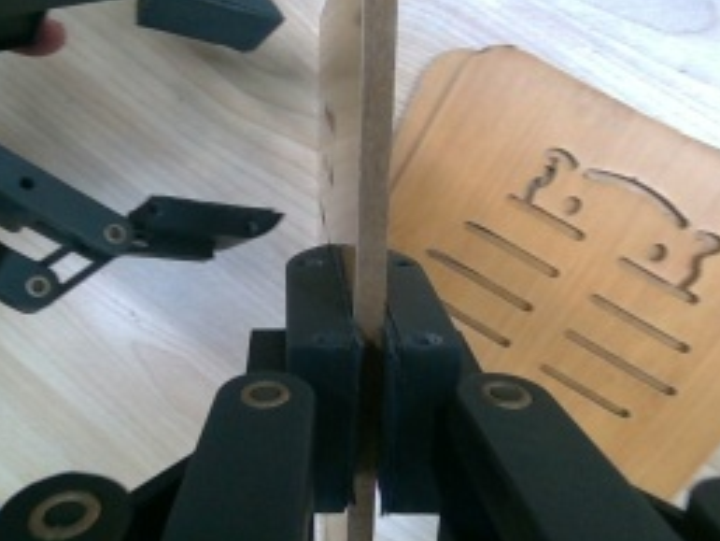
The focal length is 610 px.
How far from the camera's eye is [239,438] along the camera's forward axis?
6.5cm

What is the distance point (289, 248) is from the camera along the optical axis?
0.238 m

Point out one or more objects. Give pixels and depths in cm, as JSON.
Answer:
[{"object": "tabletop", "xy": [687, 9], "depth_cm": 20.0}, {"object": "thin wooden panel", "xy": [360, 107], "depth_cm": 8.1}]

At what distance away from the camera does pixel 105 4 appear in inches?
9.06

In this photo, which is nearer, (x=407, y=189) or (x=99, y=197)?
(x=407, y=189)

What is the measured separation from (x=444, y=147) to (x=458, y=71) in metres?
0.026

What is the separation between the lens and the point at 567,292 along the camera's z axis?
21.6 centimetres

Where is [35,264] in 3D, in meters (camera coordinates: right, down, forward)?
(-0.076, -0.001, 0.135)

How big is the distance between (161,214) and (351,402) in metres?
0.092

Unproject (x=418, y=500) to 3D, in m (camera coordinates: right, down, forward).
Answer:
(0.008, 0.031, 0.085)

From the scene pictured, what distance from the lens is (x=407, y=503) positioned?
85mm

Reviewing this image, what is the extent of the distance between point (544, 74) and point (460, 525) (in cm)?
16.6

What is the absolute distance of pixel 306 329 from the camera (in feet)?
0.272

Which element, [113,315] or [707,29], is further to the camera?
[113,315]

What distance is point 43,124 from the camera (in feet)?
0.804

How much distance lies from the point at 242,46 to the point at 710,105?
15.2cm

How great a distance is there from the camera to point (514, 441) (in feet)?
0.221

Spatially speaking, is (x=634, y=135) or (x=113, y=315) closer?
(x=634, y=135)
